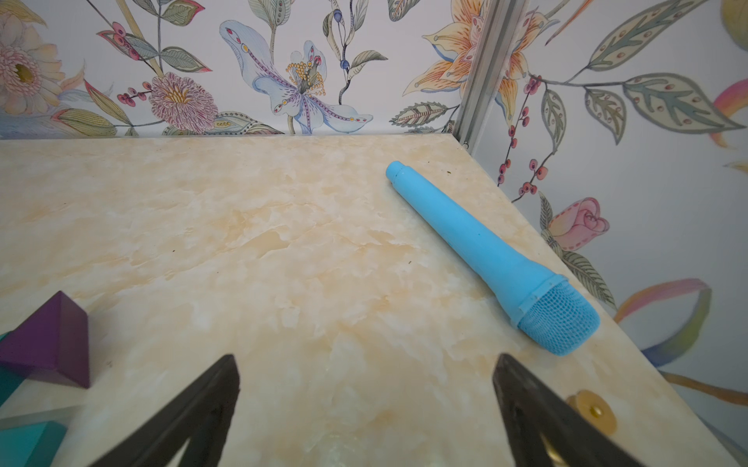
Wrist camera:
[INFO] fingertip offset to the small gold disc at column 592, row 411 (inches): right by 5.6, down by 3.3, forward by 1.4
